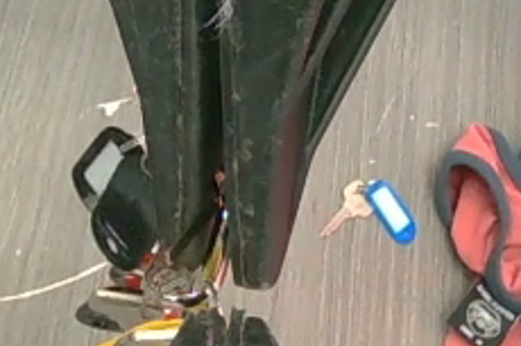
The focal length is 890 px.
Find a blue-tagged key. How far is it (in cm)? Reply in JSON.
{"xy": [379, 193], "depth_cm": 61.4}
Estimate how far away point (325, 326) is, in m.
0.568
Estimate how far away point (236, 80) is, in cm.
13.9
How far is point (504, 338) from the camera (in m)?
0.588
